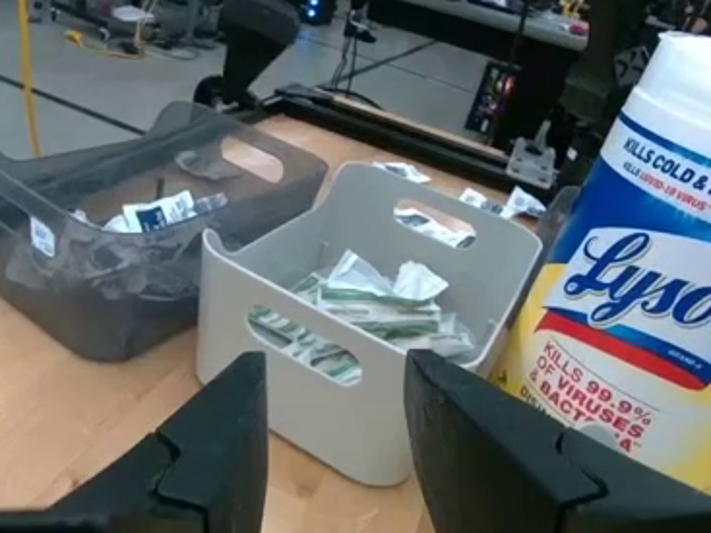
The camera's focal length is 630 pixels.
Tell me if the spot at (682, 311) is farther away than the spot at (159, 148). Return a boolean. false
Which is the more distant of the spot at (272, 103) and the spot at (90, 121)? the spot at (90, 121)
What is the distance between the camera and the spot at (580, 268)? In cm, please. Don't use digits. twenty-eight centimetres
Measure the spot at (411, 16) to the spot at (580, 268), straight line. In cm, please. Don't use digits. ninety-four centimetres
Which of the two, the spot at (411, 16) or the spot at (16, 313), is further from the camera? the spot at (411, 16)
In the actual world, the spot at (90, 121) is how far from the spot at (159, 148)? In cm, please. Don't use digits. two hundred thirty-two centimetres
